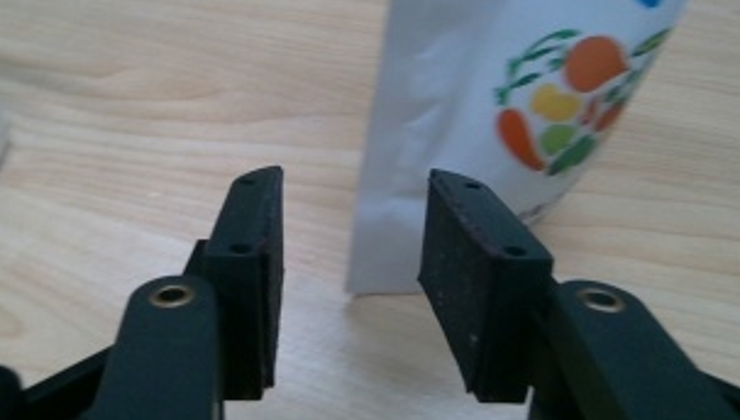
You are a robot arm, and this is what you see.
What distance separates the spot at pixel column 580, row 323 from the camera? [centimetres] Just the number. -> 6.8
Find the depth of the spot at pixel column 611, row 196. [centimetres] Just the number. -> 20.4
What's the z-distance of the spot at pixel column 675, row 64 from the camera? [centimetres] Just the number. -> 26.6
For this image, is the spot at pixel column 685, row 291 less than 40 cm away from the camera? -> Yes.
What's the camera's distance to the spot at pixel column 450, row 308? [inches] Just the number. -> 3.6
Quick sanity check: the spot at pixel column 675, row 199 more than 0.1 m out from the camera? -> Yes.
